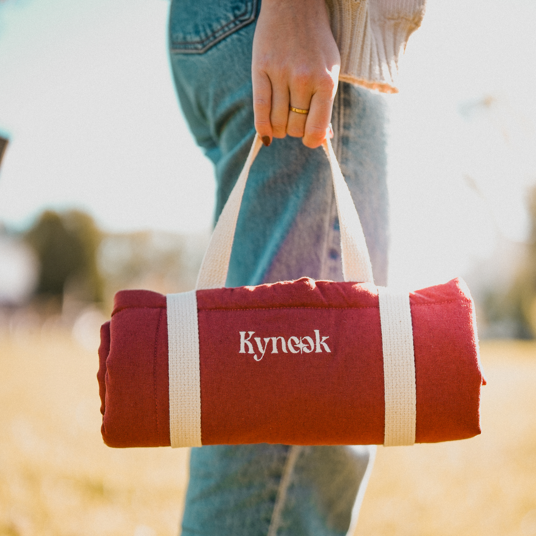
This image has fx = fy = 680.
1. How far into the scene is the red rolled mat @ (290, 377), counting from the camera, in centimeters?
61.2 cm
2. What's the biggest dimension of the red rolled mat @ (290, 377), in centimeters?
34.0 cm
